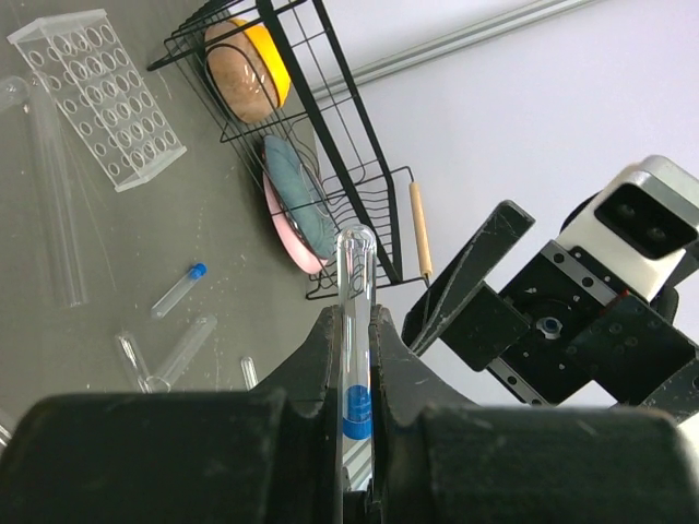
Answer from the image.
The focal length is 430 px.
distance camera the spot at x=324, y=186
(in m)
Around 0.900 m.

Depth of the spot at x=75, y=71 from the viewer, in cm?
Roughly 32.7 cm from the viewpoint.

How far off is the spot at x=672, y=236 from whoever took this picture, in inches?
Close to 8.2 in.

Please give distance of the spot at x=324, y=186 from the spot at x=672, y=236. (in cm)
approx 74.1 cm

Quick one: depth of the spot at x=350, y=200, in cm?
I'd say 53.6 cm.

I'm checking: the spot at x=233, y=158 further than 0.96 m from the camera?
No.

